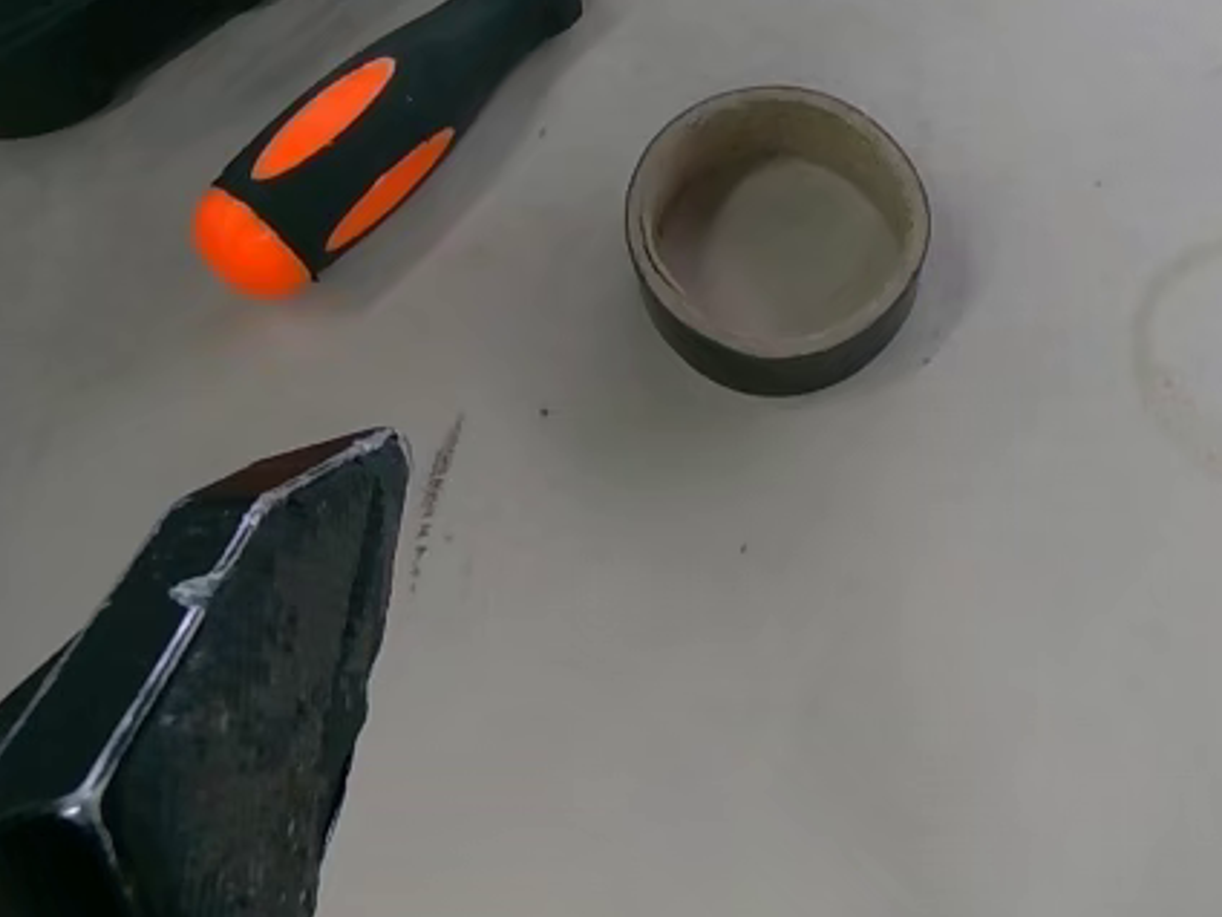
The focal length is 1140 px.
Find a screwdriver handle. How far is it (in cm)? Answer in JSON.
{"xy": [358, 142], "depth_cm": 19.8}
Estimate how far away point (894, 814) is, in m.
0.166
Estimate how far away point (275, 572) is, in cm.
7.5
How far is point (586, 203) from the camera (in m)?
0.210
